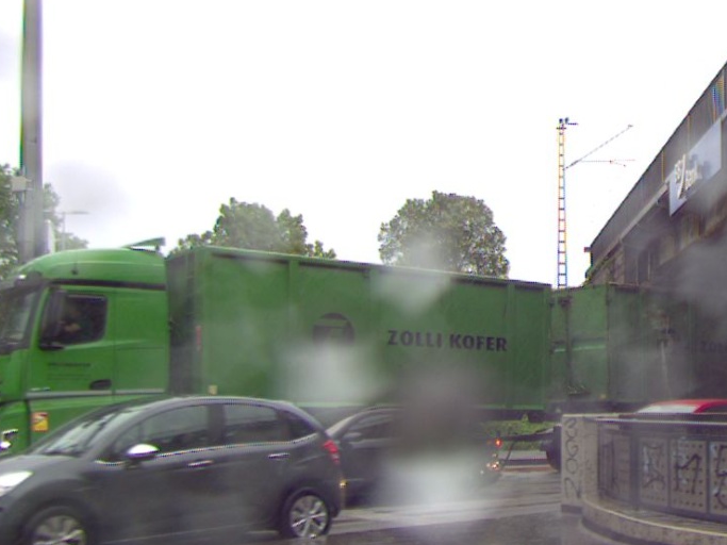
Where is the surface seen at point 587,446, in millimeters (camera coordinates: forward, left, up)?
(10986, -2394, -1793)

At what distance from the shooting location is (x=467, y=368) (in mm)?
19566

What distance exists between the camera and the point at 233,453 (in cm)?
1052

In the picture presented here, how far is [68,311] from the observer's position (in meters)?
16.3

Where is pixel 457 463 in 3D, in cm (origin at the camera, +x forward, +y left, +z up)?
(1611, -144, -283)

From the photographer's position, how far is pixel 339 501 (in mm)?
11183

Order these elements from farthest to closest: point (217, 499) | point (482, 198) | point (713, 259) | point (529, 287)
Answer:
point (482, 198), point (713, 259), point (529, 287), point (217, 499)

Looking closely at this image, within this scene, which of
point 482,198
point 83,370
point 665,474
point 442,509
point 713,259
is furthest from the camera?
point 482,198

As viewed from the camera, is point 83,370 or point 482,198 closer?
point 83,370

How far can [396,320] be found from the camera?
18860 mm

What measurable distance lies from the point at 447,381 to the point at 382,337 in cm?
158

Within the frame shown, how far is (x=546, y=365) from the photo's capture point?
67.2 ft

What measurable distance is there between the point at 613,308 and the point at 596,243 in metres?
16.9

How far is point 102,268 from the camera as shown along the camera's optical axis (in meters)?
16.7

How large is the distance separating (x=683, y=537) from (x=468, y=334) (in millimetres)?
11887

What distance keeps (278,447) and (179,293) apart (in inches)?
330

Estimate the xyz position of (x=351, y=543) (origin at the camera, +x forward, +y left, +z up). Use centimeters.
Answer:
(1111, 11, -274)

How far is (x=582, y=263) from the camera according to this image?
40699mm

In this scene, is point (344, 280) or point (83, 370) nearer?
point (83, 370)

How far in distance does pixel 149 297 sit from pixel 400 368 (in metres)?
4.46

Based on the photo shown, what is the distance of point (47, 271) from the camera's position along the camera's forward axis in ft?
53.5

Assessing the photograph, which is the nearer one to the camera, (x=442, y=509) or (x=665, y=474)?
(x=665, y=474)

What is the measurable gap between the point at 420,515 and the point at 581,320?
35.0 ft
